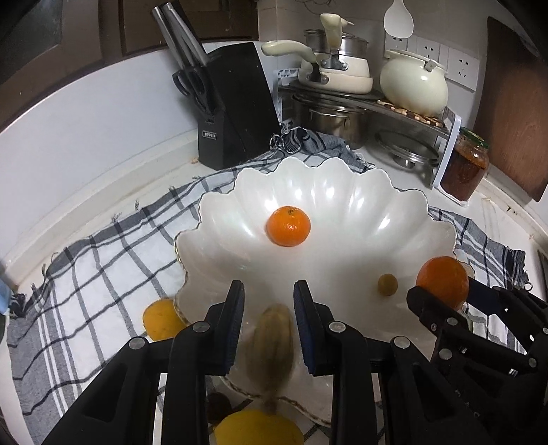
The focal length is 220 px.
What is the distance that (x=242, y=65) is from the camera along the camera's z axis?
0.922 ft

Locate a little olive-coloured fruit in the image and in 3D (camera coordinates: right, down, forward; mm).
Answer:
(387,284), at (115, 61, 191)

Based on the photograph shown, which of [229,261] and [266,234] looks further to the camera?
[266,234]

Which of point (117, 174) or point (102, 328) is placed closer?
point (102, 328)

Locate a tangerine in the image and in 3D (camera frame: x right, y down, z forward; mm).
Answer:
[288,225], at (15, 4, 231)

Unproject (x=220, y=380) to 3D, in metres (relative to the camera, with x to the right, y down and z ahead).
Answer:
(-0.046, 0.137, 0.148)

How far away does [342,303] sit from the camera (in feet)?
0.650

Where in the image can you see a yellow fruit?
[259,429]

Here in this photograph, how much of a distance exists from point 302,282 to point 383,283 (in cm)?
12.7

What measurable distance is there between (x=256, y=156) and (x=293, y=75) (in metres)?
0.245

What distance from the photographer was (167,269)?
0.763 feet

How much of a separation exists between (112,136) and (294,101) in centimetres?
38.9

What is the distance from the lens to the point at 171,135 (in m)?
0.377

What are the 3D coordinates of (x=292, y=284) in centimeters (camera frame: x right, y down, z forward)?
(1.9, 6.3, 21.6)

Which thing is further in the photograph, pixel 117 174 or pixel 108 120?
pixel 117 174

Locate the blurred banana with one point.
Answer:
(271,348)

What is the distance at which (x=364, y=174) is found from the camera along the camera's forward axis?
0.882 ft

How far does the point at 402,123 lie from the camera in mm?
466

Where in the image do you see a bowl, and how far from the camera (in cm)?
[359,189], 27.3 cm

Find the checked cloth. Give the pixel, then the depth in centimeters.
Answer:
(95, 274), 21.7 centimeters

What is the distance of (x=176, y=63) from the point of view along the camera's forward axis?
29.4cm

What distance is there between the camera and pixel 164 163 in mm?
380

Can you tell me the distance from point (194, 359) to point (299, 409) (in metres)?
0.082
